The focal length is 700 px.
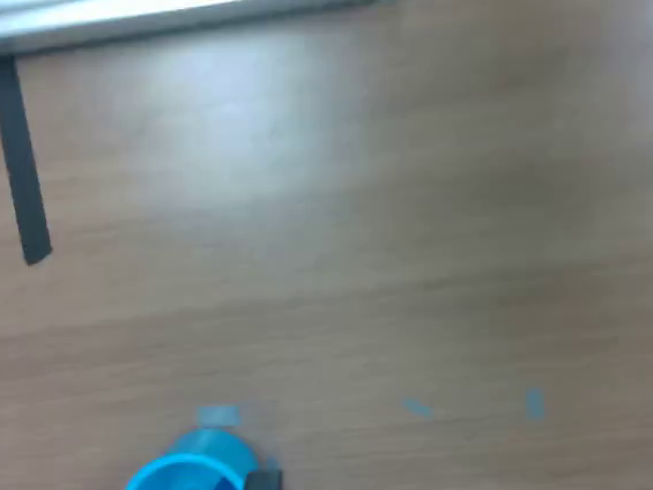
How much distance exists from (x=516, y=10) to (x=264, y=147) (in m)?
0.21

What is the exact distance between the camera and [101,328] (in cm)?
57.3

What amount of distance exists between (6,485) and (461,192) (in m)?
0.44

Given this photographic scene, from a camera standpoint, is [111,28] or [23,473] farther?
[23,473]

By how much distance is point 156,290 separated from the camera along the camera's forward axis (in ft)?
1.86

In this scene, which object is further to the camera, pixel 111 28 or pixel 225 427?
pixel 225 427

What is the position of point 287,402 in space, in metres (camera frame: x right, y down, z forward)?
(-0.032, 0.128, 0.572)

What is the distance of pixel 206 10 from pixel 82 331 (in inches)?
10.59

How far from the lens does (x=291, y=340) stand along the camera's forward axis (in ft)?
1.85

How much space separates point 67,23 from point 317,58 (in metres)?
0.17

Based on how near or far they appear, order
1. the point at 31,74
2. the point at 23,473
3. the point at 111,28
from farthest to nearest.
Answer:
the point at 23,473
the point at 31,74
the point at 111,28

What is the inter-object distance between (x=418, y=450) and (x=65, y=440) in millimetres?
288

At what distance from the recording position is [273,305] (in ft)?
1.84

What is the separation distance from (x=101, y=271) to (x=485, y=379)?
0.32 m

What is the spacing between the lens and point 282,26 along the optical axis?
0.53 m

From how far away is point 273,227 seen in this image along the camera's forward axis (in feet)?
1.82

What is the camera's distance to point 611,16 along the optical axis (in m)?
0.52

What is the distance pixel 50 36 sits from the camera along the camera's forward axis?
1.661 ft

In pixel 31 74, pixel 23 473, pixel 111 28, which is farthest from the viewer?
pixel 23 473

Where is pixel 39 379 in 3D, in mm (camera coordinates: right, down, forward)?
(-231, 109, 582)

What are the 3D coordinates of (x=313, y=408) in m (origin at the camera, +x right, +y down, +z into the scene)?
(-0.010, 0.132, 0.572)

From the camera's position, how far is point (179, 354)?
0.57 metres
